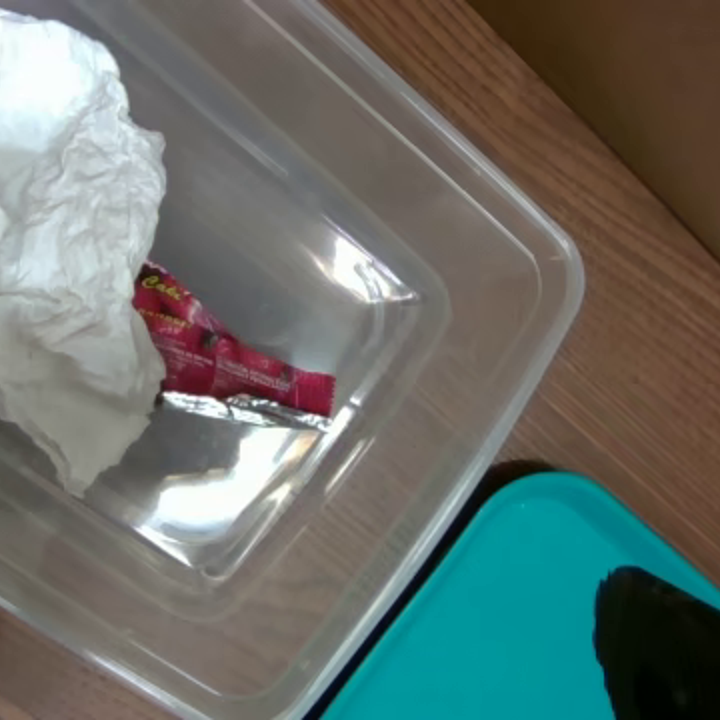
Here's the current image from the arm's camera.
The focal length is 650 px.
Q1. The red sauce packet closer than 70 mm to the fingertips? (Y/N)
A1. N

